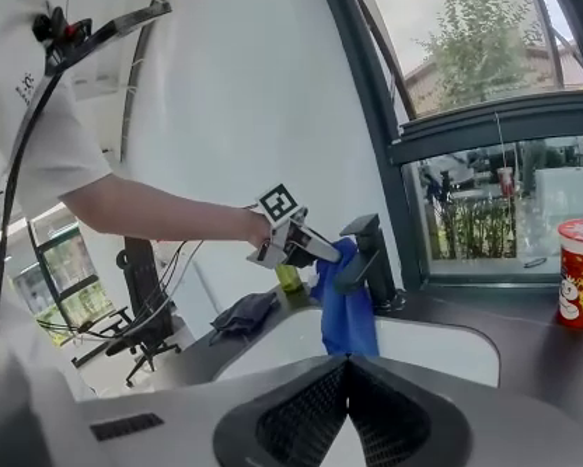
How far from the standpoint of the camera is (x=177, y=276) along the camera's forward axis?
5.597 feet

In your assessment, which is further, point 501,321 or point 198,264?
point 198,264

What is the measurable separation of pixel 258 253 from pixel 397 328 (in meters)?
0.295

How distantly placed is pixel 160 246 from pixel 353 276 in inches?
72.56

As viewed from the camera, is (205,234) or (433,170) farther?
(433,170)

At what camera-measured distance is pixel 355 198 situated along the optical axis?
25.11 inches

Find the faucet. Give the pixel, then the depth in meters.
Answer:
[372, 260], 0.324 meters

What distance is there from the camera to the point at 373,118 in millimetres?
613

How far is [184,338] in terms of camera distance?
2190mm

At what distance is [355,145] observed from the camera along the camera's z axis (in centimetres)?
60.8

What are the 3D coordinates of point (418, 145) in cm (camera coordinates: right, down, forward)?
(39.6, -30.1, 58.1)

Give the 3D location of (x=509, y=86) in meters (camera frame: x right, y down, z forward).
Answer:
(0.638, -0.501, 0.366)

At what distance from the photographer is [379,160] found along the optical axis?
64.8cm

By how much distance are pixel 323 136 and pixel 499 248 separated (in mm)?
822

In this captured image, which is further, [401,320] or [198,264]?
[198,264]

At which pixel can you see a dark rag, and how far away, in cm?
(247, 310), 51.2 cm

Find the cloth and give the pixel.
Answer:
(346, 305)

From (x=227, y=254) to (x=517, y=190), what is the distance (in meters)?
1.423

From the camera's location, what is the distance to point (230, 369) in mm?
382

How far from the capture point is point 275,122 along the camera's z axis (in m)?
0.672
